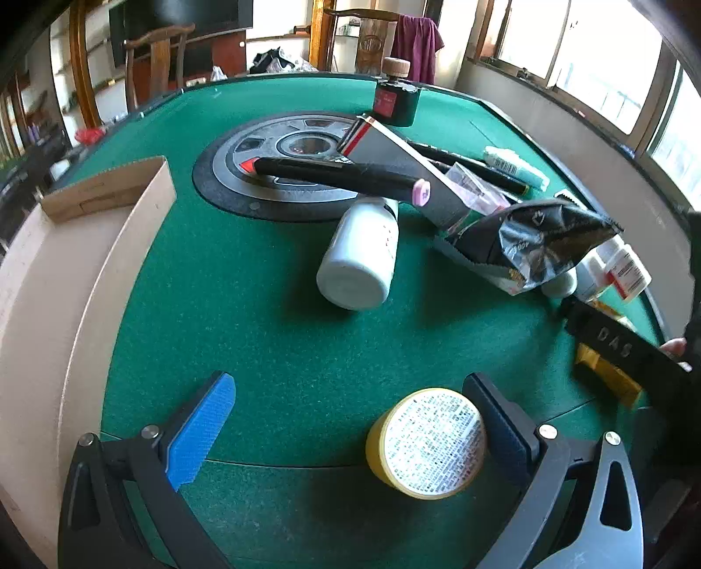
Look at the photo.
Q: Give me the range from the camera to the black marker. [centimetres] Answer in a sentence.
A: The range from the camera to the black marker is 16.0 cm.
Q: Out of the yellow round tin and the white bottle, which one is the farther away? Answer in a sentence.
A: Of the yellow round tin and the white bottle, the more remote from the camera is the white bottle.
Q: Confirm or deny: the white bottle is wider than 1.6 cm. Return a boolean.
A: True
